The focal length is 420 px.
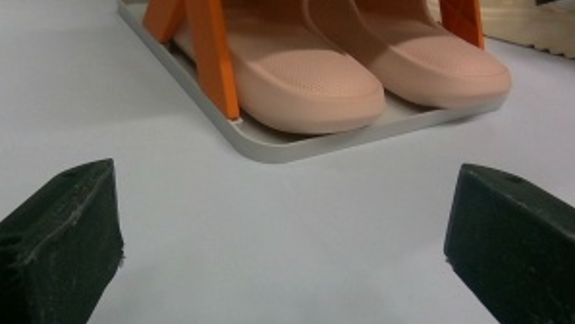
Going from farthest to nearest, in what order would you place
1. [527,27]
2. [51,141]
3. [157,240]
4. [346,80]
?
1. [527,27]
2. [346,80]
3. [51,141]
4. [157,240]

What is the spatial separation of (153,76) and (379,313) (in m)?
0.21

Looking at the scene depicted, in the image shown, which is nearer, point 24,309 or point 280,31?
point 24,309

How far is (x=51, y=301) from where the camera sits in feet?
0.21

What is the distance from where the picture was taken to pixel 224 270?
165mm

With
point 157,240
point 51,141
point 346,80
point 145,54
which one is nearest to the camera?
point 157,240

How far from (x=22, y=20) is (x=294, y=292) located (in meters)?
0.31

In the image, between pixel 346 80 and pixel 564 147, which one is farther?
pixel 564 147

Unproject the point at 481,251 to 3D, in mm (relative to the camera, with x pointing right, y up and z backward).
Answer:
(40, -19, -91)

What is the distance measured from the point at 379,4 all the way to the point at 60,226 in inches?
13.12

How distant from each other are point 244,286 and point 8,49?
0.802 ft

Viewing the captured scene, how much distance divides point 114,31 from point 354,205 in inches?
9.52

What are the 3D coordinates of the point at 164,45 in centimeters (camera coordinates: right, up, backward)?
(-9.0, 8.6, -30.1)

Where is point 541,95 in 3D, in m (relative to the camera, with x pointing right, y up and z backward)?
(0.215, 0.057, -0.381)

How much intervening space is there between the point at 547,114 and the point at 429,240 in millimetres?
213

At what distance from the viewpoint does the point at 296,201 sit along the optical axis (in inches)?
8.17

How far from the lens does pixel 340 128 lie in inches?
9.26

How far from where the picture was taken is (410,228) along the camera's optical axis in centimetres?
20.8

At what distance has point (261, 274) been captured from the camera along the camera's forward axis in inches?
6.60

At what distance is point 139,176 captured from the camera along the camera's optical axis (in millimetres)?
199

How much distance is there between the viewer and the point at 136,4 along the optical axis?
0.38 meters

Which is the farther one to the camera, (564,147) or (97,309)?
(564,147)

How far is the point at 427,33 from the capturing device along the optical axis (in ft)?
1.08
